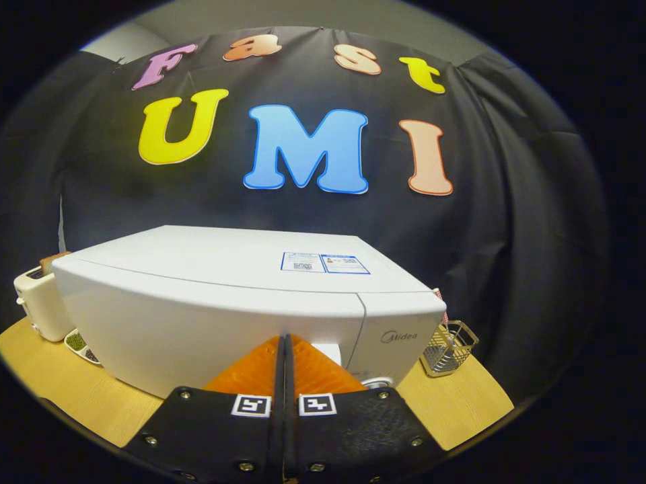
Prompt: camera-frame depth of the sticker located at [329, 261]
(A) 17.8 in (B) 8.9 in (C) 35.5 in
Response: B

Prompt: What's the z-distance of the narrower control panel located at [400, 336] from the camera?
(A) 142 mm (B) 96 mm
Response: A

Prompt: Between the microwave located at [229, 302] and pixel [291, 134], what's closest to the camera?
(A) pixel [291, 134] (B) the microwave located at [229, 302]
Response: B

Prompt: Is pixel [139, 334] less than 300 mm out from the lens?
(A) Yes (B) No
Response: A

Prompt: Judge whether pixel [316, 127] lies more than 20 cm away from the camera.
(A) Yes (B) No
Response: A

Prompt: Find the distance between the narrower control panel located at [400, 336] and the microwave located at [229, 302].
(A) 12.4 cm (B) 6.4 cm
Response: A

